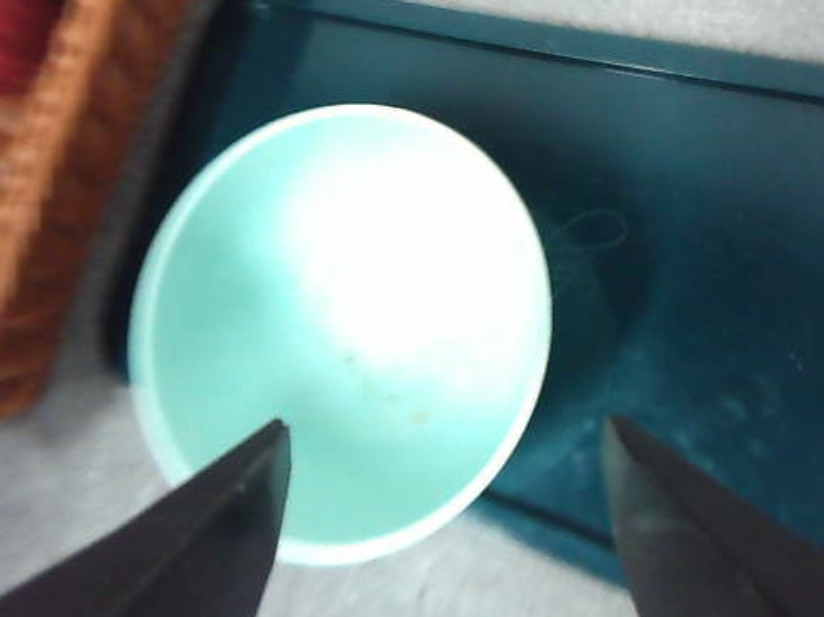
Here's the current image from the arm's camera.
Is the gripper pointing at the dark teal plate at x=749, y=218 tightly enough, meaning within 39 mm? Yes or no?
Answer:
No
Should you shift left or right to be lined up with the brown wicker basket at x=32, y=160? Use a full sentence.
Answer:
Relative to my fingers, the brown wicker basket at x=32, y=160 is on my left.
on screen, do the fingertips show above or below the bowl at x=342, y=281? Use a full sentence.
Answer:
The fingertips appear below the bowl at x=342, y=281 in the image.
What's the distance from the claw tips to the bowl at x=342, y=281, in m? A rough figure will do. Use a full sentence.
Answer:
From the fingertips, the distance to the bowl at x=342, y=281 comes to 0.14 m.
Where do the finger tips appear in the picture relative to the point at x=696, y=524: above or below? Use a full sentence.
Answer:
The finger tips appear above the point at x=696, y=524 in the picture.
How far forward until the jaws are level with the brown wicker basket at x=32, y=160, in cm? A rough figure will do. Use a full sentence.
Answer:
The brown wicker basket at x=32, y=160 lies ahead of the gripper tips, along the gripper axis, by 13 cm.
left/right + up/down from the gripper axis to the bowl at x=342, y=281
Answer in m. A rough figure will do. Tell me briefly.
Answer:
Shift 0.04 m to the left and 0.03 m down.
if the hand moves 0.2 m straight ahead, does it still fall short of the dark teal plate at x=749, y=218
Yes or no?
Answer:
No
